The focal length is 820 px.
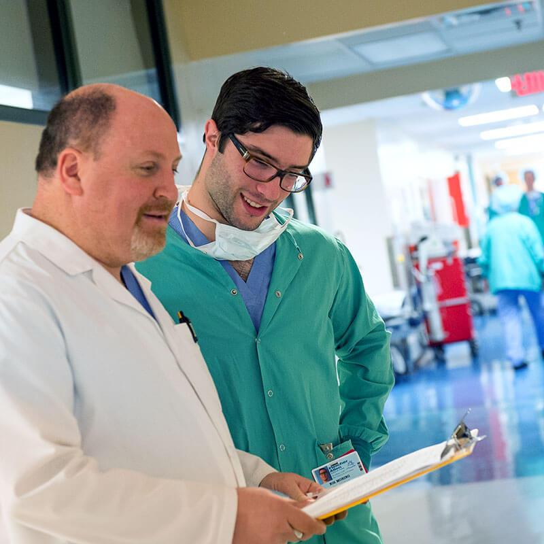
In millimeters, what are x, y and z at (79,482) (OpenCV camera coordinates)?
(-254, 278, 1076)

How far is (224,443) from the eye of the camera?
1346mm

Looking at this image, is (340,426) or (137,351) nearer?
(137,351)

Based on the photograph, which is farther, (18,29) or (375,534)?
(18,29)

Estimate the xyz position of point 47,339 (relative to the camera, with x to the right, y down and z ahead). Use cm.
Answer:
(-31, 9, 113)

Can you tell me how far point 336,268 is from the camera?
1996mm

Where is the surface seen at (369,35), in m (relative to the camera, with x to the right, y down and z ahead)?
(0.66, -1.60, 5.53)

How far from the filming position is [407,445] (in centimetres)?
559

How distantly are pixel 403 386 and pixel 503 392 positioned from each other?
4.24ft

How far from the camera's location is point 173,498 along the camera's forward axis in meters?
1.14

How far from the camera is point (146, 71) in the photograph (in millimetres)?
4449

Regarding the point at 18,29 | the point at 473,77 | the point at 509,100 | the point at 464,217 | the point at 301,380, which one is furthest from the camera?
the point at 464,217

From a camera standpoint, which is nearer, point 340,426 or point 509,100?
point 340,426

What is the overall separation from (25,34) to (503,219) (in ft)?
19.8

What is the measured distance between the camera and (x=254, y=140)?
1.79m

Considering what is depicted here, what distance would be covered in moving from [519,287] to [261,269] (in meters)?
6.58

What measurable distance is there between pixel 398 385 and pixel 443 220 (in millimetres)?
6680

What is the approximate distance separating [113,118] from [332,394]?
93 cm

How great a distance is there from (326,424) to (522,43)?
5573 mm

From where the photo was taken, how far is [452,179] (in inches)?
583

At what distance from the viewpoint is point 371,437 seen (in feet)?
6.75

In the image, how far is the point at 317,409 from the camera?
72.9 inches

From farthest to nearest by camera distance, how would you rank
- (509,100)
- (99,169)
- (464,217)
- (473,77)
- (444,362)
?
(464,217) → (509,100) → (444,362) → (473,77) → (99,169)
